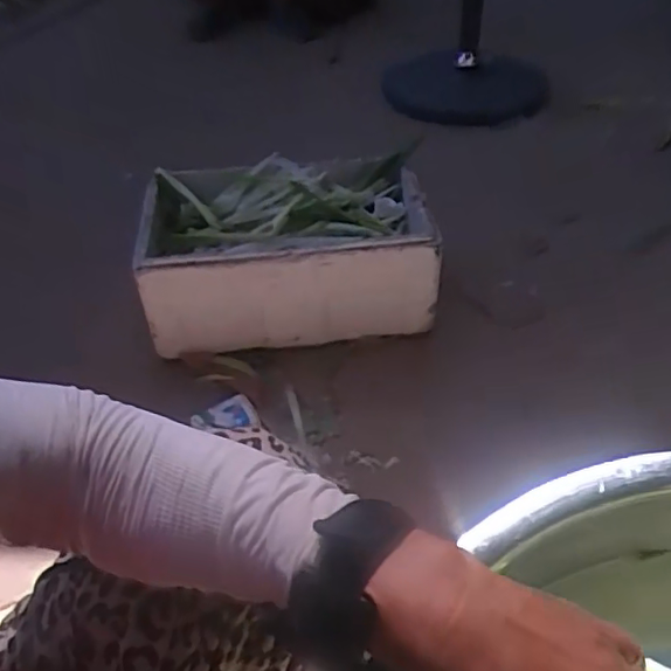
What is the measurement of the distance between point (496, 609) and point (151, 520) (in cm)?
15.5

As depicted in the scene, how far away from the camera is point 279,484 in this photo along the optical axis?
0.993 ft

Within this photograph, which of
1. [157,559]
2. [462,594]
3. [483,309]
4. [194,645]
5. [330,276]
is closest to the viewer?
[462,594]

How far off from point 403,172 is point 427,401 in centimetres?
43.9

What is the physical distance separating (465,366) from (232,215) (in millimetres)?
467

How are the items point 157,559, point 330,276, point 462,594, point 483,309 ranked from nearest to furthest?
1. point 462,594
2. point 157,559
3. point 330,276
4. point 483,309

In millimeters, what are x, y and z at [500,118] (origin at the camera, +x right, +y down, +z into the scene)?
(532, -698, 2166)

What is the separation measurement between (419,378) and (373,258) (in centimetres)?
21.7

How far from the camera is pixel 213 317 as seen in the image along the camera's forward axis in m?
1.081

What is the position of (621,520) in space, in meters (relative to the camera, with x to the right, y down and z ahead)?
(0.269, 0.174, 0.633)

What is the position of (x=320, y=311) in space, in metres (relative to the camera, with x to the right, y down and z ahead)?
(-0.024, -0.039, 1.103)

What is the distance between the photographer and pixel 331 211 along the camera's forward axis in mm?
1135

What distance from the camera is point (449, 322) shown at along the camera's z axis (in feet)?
3.801

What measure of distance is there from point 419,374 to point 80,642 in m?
0.813

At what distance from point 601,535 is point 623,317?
2.403ft

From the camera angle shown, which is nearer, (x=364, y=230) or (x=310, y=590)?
(x=310, y=590)

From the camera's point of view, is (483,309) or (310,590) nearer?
(310,590)

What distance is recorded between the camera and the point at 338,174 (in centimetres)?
130.7

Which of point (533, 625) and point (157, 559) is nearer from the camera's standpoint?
point (533, 625)

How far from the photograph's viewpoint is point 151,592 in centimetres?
35.0

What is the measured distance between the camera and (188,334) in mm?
1092

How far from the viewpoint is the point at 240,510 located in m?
0.290

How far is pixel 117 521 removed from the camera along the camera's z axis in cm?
30.9
